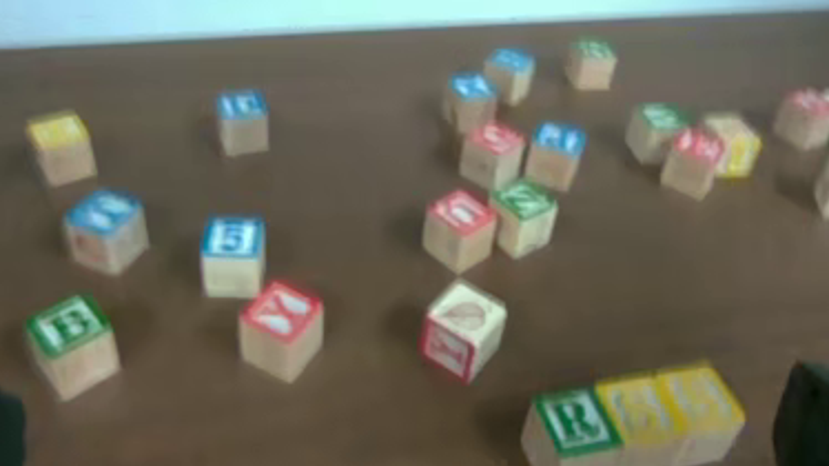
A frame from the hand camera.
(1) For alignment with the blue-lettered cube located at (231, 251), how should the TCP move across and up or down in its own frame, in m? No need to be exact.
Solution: The in-plane displacement from the gripper axis to the blue-lettered cube located at (231, 251) amounts to 0.08 metres left and 0.14 metres down.
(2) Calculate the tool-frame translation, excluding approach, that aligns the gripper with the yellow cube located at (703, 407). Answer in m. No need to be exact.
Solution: Aligning the claw with the yellow cube located at (703, 407) in the gripper's frame takes 0.15 metres right and 0.17 metres down.
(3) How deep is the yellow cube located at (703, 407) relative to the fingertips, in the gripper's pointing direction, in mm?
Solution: Approx. 170 millimetres.
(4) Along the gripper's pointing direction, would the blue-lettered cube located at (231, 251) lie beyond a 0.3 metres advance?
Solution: no
